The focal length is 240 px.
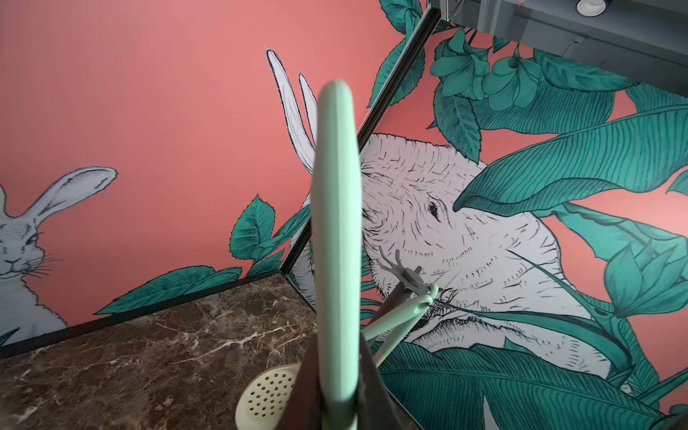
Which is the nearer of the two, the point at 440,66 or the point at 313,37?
the point at 313,37

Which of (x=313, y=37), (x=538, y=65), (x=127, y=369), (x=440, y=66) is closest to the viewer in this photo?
(x=127, y=369)

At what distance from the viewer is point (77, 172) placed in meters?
0.327

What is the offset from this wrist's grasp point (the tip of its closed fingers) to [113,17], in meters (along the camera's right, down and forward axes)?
(-0.259, -0.257, 0.182)

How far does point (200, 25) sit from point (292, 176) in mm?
388

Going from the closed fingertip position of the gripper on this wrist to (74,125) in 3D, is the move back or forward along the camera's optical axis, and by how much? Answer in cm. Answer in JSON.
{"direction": "forward", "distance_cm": 20.5}

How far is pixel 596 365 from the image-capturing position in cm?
56.1

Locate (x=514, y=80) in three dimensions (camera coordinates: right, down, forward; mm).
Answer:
(475, -322, 647)

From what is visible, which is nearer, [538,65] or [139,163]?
[139,163]

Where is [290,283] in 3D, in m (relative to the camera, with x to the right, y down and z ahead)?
(-0.173, 0.256, 0.878)

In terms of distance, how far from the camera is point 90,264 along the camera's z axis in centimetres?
40.2

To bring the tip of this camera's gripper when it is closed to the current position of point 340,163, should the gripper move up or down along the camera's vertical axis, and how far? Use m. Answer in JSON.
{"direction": "up", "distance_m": 0.060}

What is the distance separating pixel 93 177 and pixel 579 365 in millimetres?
1030

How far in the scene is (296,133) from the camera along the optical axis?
0.614m

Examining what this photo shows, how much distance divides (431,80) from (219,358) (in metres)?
0.891

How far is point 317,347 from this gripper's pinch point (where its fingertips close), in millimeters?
15

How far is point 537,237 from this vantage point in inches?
24.13

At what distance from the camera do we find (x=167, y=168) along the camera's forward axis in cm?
41.7

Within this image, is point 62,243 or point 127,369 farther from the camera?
point 127,369

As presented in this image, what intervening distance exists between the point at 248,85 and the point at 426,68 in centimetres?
57.6

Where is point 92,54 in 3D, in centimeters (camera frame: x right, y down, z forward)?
(-28.5, -16.8, 28.0)

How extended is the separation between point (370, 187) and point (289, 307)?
45.0 cm

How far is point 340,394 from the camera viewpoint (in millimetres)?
66

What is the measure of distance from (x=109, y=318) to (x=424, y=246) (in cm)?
76.5

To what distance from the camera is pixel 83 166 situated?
32.8cm

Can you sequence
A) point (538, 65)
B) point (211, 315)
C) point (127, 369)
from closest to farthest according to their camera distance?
point (127, 369) → point (211, 315) → point (538, 65)

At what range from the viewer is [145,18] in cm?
29.8
